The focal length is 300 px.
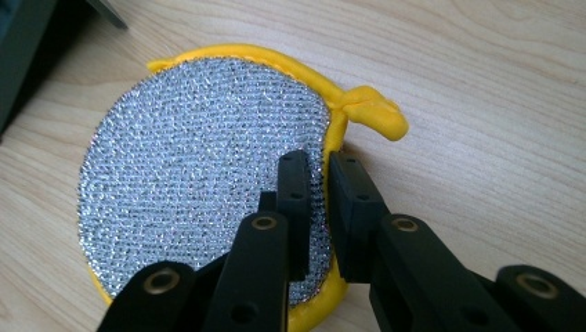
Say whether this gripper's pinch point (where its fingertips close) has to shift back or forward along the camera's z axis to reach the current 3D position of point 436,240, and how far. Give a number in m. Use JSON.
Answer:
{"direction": "back", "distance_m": 0.046}

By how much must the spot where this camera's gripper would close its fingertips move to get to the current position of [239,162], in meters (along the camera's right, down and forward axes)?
(-0.026, -0.008, -0.015)

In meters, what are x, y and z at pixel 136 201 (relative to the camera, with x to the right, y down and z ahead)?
(-0.060, 0.014, 0.116)

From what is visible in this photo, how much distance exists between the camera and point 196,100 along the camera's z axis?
9.9 centimetres

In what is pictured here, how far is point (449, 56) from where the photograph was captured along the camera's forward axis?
0.442 ft

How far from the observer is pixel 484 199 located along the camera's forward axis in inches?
4.89

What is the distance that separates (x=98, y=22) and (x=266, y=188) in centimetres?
14.2

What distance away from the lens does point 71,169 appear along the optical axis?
14.9 cm

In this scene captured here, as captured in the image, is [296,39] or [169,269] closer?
[169,269]

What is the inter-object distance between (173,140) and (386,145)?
8.7 cm

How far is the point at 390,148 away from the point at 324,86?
0.146 feet

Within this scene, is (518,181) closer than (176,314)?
No

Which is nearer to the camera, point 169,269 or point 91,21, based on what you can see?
point 169,269

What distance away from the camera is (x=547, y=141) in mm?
125

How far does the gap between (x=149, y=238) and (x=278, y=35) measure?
0.108 m

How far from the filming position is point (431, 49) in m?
0.136

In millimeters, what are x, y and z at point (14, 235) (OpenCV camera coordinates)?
(-137, 35, 147)

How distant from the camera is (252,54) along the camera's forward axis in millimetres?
114

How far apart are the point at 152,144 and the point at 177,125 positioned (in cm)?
2.5

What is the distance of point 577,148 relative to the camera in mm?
123

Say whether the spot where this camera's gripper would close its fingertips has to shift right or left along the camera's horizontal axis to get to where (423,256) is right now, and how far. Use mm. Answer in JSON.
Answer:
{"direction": "right", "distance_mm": 18}

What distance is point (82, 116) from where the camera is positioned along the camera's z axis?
153 millimetres

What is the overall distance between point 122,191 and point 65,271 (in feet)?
0.245

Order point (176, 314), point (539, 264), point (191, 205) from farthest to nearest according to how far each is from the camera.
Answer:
point (539, 264) > point (191, 205) > point (176, 314)

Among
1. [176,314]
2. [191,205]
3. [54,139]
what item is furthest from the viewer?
[54,139]

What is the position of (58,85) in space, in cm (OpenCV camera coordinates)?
(-12.3, -4.3, 15.7)

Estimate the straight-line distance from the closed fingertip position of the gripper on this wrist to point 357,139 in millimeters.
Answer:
35
